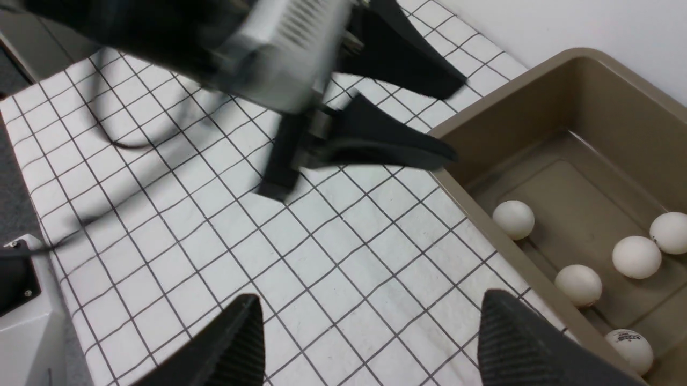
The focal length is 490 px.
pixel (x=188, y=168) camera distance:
605 mm
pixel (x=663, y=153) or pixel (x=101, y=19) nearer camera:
Pixel (x=101, y=19)
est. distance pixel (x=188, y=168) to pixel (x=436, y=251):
321 mm
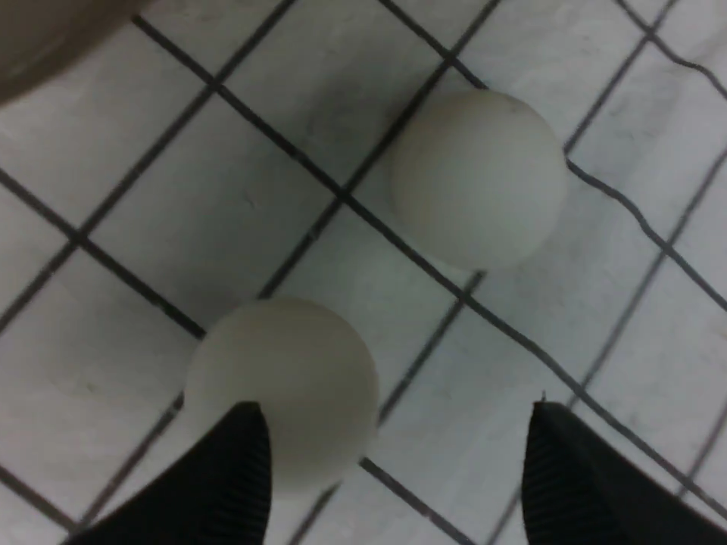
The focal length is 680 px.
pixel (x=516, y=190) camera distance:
165 mm
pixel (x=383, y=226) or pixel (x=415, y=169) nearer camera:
Pixel (x=415, y=169)
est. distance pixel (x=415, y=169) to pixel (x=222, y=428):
78 mm
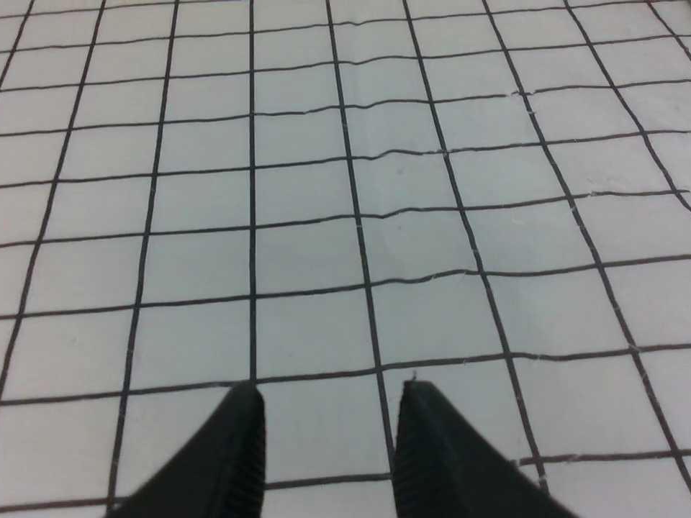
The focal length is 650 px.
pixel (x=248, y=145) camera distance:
329 mm
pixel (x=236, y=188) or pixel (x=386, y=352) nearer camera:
Pixel (x=386, y=352)
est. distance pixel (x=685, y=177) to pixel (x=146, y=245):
249 mm
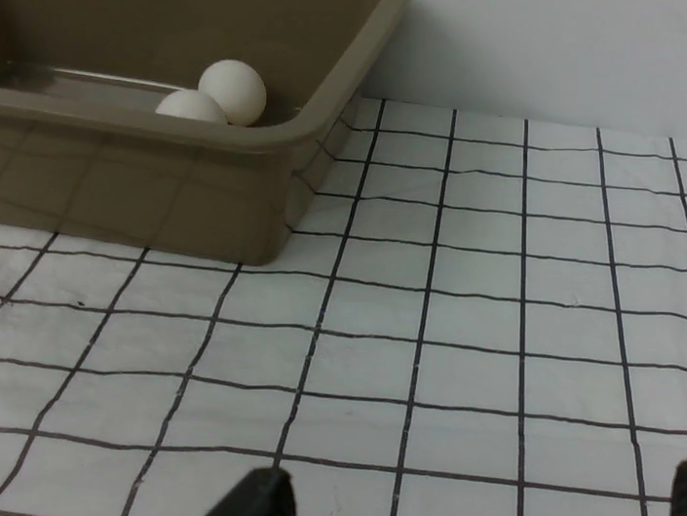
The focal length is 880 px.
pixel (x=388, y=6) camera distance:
503 mm
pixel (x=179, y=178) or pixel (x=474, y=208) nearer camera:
Pixel (x=179, y=178)
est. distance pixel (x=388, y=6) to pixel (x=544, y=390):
241 mm
